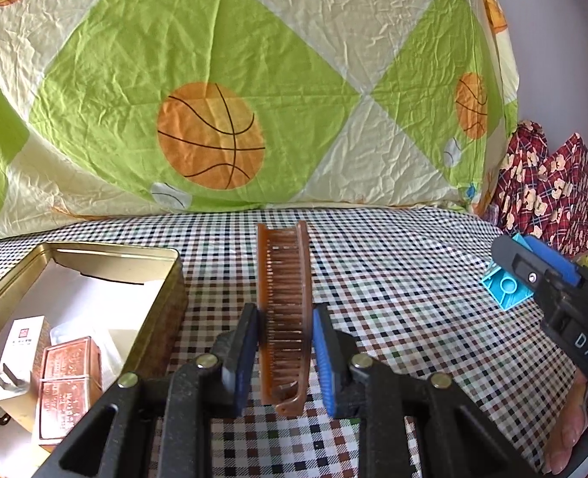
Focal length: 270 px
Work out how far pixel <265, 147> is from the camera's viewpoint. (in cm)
36.2 centimetres

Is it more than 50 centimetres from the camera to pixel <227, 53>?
no

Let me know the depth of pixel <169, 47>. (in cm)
24.8 centimetres

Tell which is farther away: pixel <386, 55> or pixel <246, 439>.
pixel <386, 55>

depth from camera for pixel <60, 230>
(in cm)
31.8 centimetres

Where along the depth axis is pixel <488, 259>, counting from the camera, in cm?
35.7 centimetres

